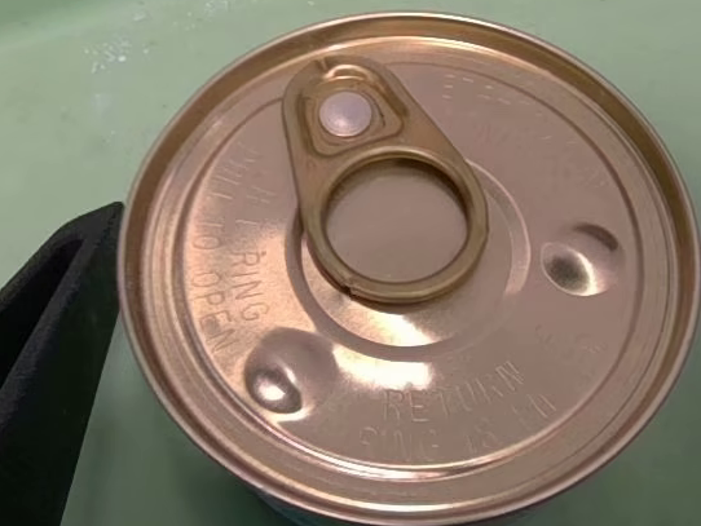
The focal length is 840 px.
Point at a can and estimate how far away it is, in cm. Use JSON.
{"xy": [408, 274], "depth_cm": 9.8}
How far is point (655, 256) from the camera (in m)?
0.097
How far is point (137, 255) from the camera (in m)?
0.098
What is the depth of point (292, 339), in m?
0.094
